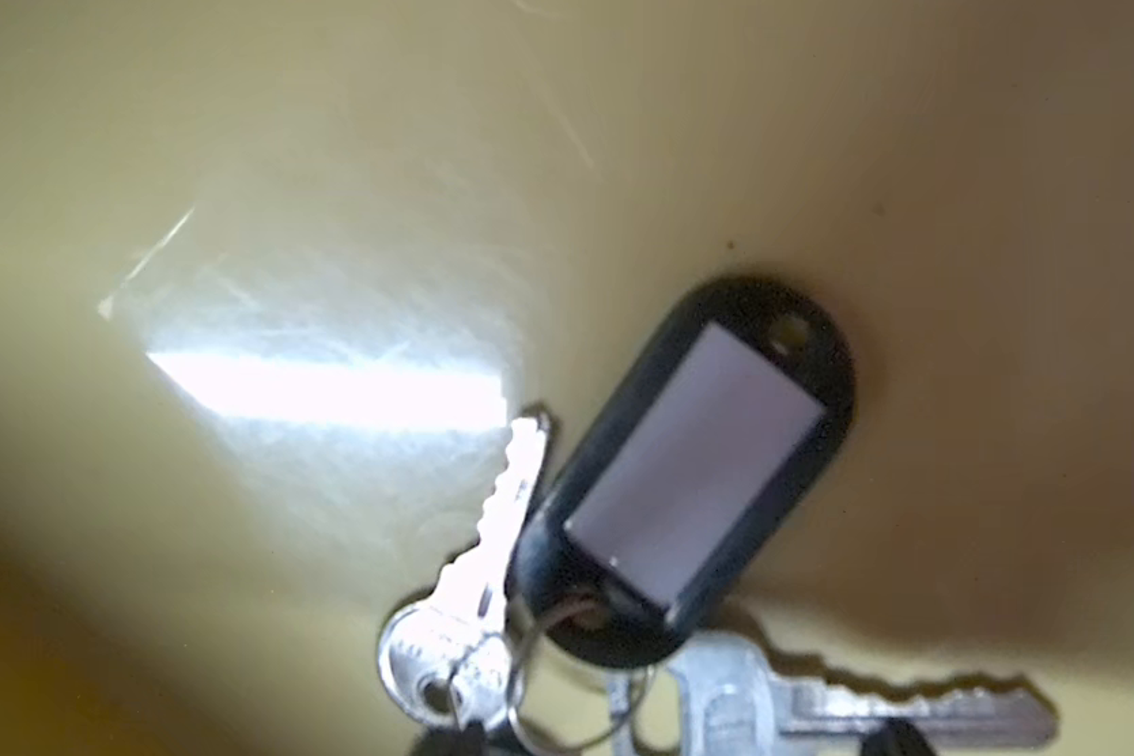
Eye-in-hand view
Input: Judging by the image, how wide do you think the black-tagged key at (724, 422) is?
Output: I'd estimate 0.023 m.
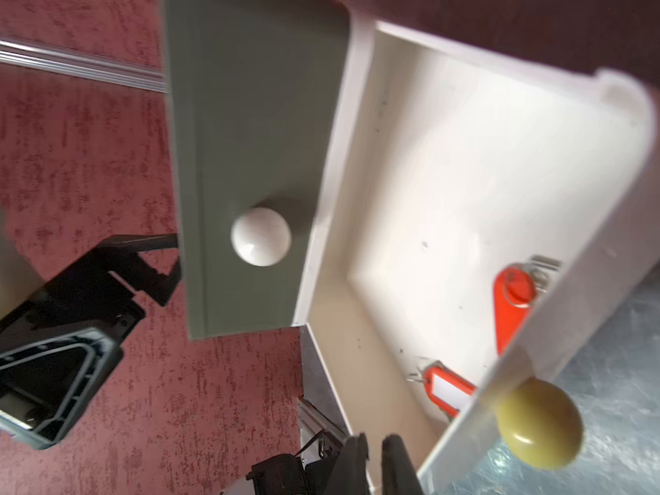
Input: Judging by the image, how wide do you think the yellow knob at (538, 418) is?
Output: I'd estimate 0.027 m.
